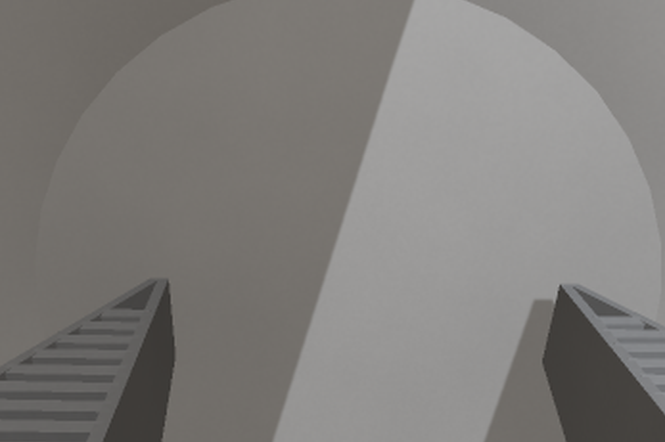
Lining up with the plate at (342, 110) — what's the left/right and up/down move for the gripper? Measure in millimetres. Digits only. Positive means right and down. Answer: -4, -31
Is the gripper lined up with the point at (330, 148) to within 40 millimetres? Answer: yes
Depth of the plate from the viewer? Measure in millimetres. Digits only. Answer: 116
